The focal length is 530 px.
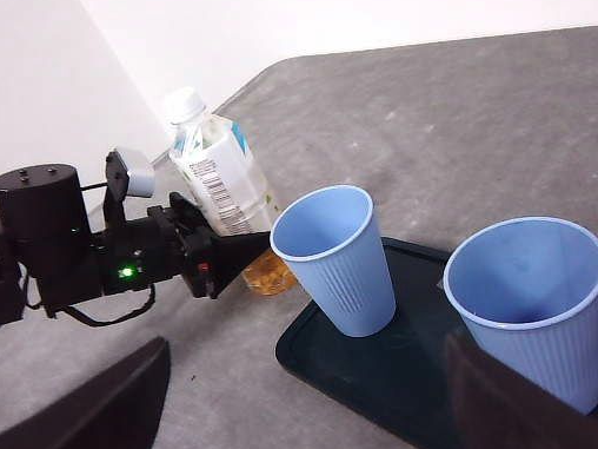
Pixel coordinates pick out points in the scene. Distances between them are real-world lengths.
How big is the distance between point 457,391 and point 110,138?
1205 mm

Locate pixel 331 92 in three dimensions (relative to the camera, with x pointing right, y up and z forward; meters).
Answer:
(0.048, 0.198, 0.794)

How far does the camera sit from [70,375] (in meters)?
0.546

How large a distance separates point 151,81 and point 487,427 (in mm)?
1246

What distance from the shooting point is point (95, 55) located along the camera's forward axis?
1.144 metres

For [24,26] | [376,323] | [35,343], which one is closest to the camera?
[376,323]

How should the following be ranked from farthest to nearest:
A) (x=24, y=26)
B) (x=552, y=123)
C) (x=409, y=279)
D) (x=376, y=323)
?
(x=24, y=26), (x=552, y=123), (x=409, y=279), (x=376, y=323)

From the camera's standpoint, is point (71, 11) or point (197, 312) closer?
point (197, 312)

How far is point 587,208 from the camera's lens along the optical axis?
0.425 meters

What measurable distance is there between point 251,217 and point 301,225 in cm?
5.2

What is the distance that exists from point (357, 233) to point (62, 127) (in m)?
0.971

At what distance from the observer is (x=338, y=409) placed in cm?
38.4

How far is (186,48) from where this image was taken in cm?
108.9

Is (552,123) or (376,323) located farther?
(552,123)

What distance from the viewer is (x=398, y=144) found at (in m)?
0.613

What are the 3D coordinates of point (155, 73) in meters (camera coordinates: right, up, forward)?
(-0.318, 0.336, 1.191)

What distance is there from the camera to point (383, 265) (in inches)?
15.60

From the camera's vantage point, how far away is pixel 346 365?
0.404 m

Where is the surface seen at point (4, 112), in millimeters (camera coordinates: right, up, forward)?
(-585, 222, 1068)

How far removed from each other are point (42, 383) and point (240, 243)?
28.3cm

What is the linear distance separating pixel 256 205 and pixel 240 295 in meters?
0.124

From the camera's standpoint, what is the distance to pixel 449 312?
0.404 meters

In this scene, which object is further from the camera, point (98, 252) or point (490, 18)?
point (490, 18)
